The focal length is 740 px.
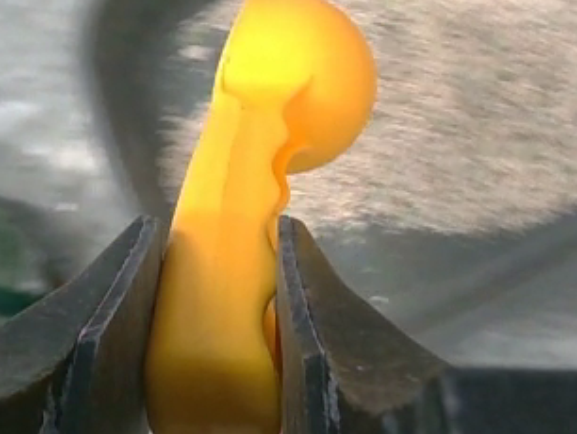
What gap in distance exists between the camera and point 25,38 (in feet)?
1.551

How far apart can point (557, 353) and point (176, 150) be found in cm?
23.2

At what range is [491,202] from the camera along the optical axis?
0.394 meters

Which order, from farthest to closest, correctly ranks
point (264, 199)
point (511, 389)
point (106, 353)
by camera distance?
point (264, 199) > point (106, 353) > point (511, 389)

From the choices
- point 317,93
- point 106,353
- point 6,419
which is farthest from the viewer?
point 317,93

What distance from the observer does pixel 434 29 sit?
1.347 ft

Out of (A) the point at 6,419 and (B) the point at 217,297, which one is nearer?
(A) the point at 6,419

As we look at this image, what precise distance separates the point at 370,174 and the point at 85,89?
0.160 meters

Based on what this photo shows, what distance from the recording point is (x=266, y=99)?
0.598 ft

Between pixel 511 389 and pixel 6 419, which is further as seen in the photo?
pixel 6 419

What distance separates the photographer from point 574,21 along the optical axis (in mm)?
396

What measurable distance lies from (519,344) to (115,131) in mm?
234

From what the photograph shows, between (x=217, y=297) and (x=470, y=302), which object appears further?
(x=470, y=302)

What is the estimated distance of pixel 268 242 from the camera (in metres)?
0.145

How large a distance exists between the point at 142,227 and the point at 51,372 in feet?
0.209

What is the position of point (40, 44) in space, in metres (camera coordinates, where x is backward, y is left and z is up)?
(-0.470, 0.163, 0.113)

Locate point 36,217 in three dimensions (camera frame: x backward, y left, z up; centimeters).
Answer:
(-45.2, 15.6, 0.0)

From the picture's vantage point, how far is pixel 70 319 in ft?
0.300

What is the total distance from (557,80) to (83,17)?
256 millimetres

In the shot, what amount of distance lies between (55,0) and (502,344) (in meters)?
0.344

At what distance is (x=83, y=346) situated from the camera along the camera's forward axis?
0.273 ft

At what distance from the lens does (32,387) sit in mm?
66

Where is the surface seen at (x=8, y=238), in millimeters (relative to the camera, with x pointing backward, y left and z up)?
(-392, 150, -11)
